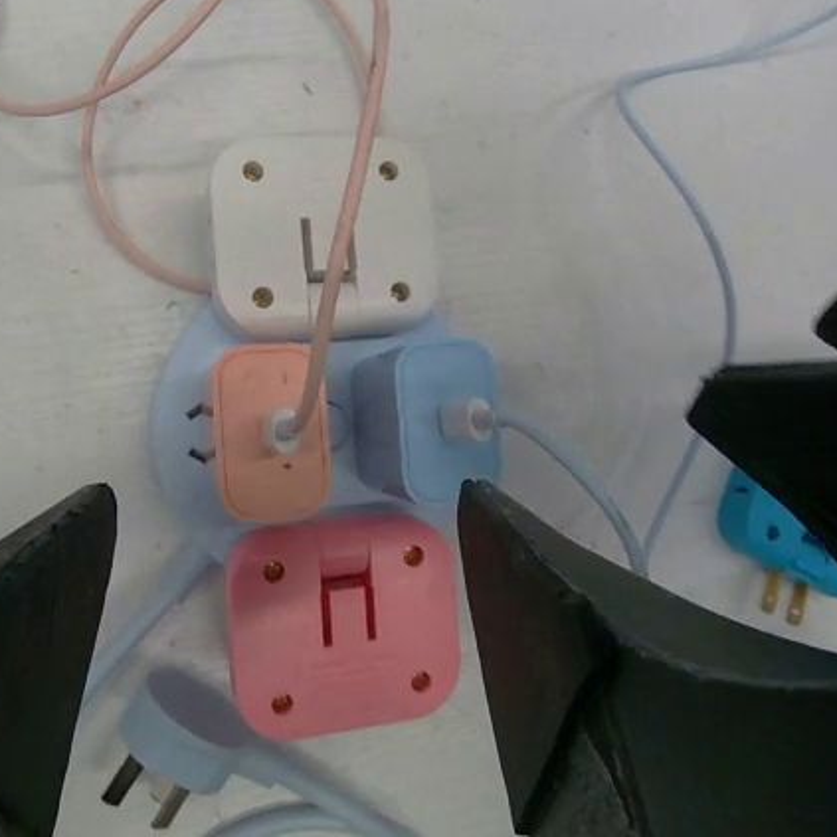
- If you counted objects on each side of the photo's vertical midline, which side's count, left or right, would leave out the white plug near (276,188)?
- right
- If pixels are streamed from the bottom row upward, does the white plug near (276,188) arrive before the orange plug near (268,485)?
- no
- Which side of the frame, left or right, holds the white plug near (276,188)?
- left
- Which of the white plug near (276,188) or the orange plug near (268,485) would a wiper moving downward from the image's top border reach sooner?
- the white plug
